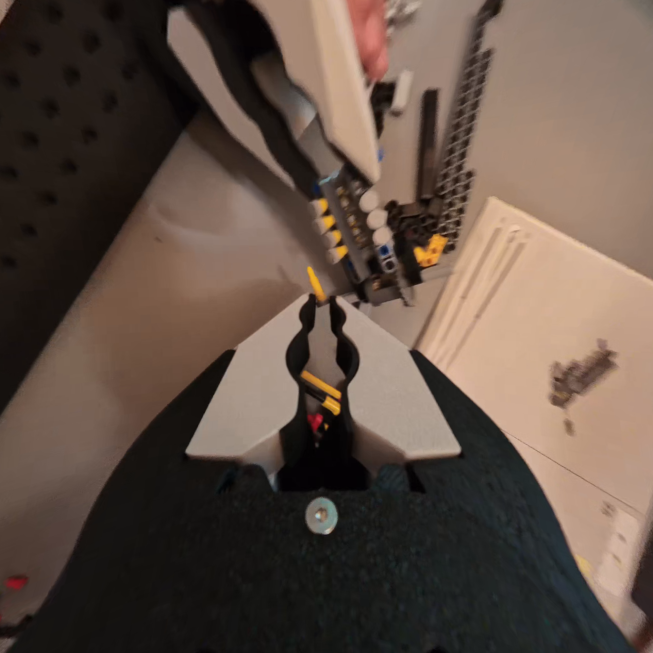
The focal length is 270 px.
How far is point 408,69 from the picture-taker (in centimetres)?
18.2

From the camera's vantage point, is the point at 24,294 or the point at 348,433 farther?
the point at 24,294

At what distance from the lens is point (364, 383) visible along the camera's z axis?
0.08m

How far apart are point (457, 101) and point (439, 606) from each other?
0.790ft

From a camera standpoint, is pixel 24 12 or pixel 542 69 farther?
pixel 542 69

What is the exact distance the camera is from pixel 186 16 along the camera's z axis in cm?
10.8

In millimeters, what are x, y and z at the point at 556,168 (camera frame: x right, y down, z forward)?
(161, -111, 192)

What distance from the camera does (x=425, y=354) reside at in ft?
0.63

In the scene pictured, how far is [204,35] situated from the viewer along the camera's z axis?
10.9 cm

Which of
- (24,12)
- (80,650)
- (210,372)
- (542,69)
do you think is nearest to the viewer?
(80,650)

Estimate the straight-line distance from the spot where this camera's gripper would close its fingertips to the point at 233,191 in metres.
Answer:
0.10

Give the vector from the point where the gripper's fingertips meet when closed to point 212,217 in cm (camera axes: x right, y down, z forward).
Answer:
(-7.5, -5.7, 2.9)

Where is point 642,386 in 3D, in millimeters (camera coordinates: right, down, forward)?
(238, 46, 206)

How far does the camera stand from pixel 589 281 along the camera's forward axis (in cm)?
19.9

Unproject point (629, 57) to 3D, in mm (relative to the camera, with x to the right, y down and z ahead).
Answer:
(209, -186, 189)

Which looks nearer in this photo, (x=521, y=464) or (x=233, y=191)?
(x=521, y=464)

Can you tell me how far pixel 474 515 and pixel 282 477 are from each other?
16.4 centimetres

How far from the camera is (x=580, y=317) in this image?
200 millimetres

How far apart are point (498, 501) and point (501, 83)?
0.831 feet

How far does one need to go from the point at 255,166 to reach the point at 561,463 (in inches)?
11.92

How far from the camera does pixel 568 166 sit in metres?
0.19

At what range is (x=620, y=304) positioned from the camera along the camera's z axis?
20.2 cm

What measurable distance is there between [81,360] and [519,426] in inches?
12.12

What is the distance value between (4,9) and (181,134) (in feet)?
0.41

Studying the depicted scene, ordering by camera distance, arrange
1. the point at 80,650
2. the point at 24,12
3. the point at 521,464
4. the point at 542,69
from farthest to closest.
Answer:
1. the point at 542,69
2. the point at 24,12
3. the point at 521,464
4. the point at 80,650

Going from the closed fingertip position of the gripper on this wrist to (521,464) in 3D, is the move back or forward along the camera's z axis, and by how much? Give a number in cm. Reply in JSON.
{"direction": "back", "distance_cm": 9.1}

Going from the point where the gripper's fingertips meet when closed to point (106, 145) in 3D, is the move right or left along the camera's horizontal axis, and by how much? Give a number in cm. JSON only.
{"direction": "left", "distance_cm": 12.4}
